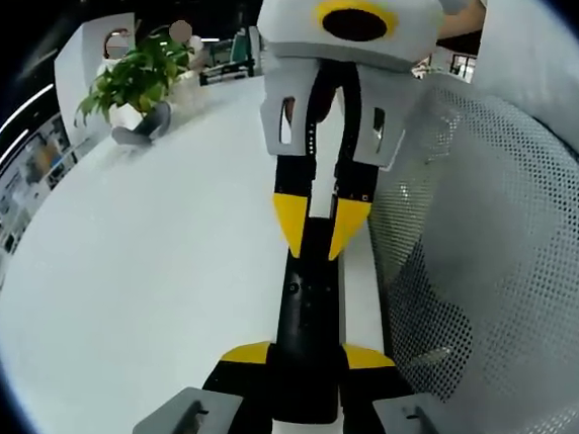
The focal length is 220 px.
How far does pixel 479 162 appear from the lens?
11.8 cm

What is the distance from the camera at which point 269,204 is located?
0.719 feet

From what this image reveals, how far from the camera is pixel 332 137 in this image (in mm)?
334

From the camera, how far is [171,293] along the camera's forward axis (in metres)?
0.152

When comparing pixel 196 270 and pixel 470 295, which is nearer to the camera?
pixel 470 295

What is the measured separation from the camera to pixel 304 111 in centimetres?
10.8

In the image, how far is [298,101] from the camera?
106mm

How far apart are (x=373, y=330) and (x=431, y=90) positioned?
9.34 inches

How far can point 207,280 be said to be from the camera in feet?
0.527

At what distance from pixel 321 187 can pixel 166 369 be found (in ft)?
0.748

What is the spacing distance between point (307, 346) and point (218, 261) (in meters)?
0.106

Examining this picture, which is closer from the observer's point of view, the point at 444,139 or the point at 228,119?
the point at 444,139

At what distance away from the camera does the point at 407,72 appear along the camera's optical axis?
0.082 metres

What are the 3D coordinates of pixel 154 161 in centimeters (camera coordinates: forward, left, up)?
(34.4, 26.1, 11.2)

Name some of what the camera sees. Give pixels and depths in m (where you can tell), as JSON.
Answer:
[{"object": "black remote", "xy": [307, 322], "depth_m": 0.113}, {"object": "plant", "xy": [132, 79]}, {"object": "white table", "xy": [147, 271], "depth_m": 0.169}]

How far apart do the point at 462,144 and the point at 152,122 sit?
0.634 meters

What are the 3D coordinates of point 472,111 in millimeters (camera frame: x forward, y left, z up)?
(120, -156, 100)
